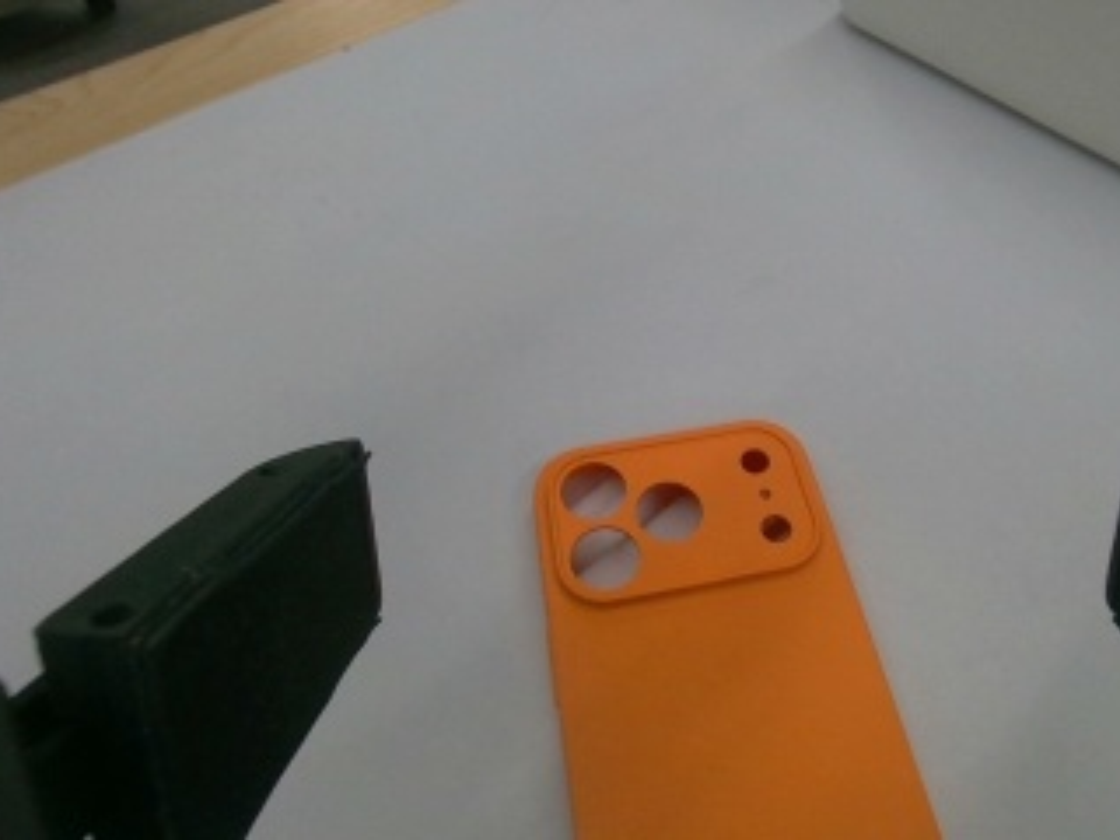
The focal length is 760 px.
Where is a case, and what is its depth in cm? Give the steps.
Pixel: (726, 701)
Edges: (555, 667), (867, 626)
Size in pixels = √((867 − 555)² + (667 − 626)²) = 315 px
Real size ≈ 7.4 cm
Depth = focal length × real size ÷ size in pixels = 760 × 7.4 ÷ 315 = 17.9 cm
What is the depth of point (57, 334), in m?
0.240
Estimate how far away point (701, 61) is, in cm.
32.8
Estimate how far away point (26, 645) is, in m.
0.186
